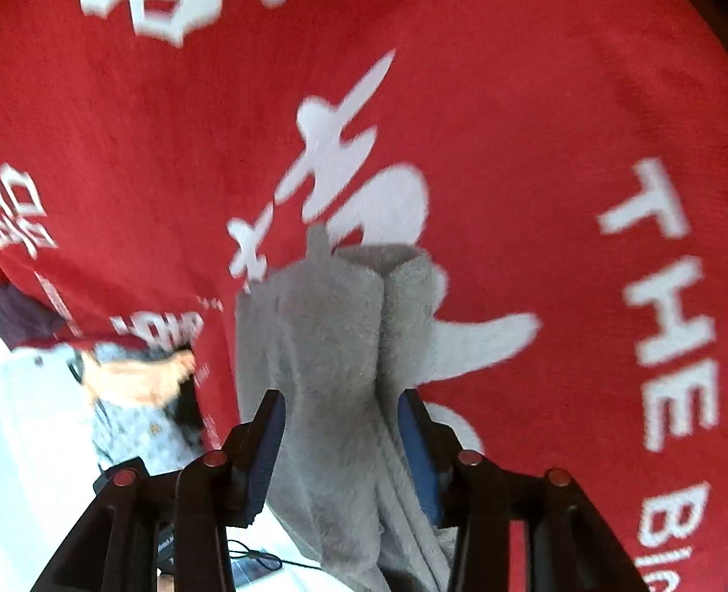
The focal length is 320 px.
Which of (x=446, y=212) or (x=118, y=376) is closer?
(x=446, y=212)

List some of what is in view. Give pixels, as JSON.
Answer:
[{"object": "grey cloth", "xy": [332, 359]}]

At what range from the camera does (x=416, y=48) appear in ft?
0.60

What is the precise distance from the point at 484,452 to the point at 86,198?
0.45 meters

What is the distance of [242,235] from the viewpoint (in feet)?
1.30

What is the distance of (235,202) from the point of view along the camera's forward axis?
1.112 feet

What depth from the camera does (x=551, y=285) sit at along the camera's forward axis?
0.13 m

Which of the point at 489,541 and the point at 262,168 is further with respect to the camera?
the point at 262,168

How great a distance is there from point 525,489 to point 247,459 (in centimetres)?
7.8

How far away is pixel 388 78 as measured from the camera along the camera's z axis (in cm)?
20.2

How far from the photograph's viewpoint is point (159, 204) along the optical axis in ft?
0.98

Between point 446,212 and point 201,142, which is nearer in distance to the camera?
point 446,212

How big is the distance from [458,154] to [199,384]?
936mm

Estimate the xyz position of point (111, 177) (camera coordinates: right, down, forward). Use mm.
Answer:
(-259, -132, 236)

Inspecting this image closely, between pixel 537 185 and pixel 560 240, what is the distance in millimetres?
29

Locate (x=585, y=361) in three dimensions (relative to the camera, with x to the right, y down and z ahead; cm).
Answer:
(10.2, 2.7, 11.6)

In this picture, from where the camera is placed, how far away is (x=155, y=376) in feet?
2.74

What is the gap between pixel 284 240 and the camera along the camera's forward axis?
0.32 meters
